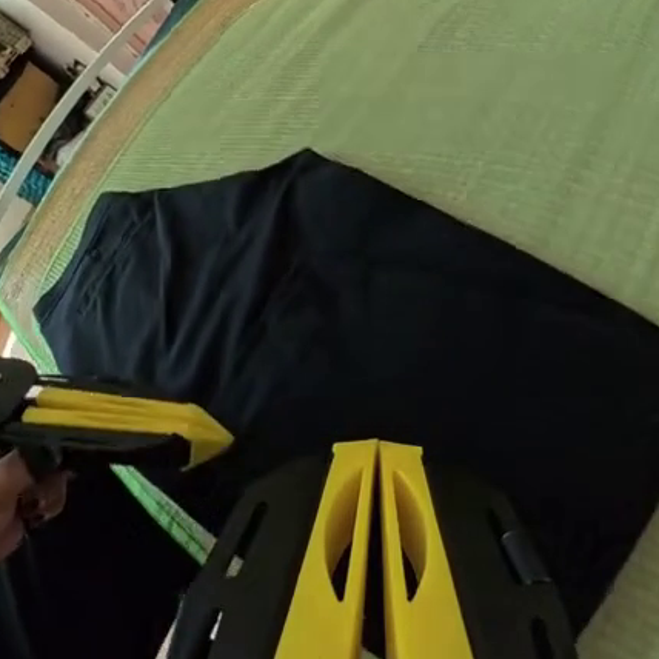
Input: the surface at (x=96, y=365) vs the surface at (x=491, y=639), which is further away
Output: the surface at (x=96, y=365)
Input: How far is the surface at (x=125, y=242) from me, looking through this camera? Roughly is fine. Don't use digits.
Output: forty-five centimetres
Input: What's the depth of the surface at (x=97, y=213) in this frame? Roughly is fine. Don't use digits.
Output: fifty-two centimetres
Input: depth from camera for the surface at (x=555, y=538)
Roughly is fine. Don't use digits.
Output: seventeen centimetres
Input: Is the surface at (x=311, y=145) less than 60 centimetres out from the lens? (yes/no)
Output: yes
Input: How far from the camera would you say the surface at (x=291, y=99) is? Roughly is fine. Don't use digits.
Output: forty-five centimetres
